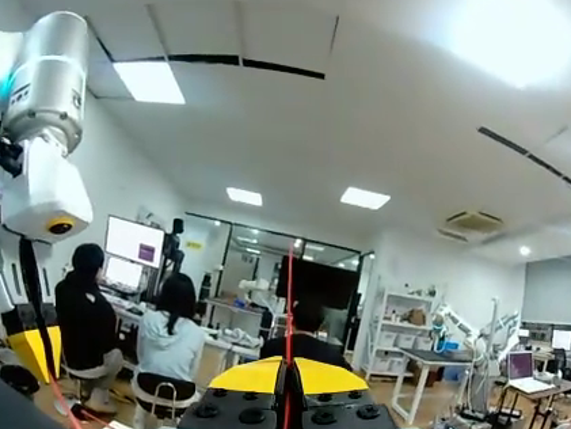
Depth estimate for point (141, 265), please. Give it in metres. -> 2.348 metres from the camera.
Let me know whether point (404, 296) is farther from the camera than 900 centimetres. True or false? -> False.
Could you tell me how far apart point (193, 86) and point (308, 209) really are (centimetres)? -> Roughly 312.8 centimetres in a straight line.
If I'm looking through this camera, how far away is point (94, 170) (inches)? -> Its depth is about 111.5 inches.
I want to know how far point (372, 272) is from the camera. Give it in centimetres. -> The camera is 476.5 centimetres from point (372, 272).
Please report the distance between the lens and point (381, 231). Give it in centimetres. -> It's 498.8 centimetres away.
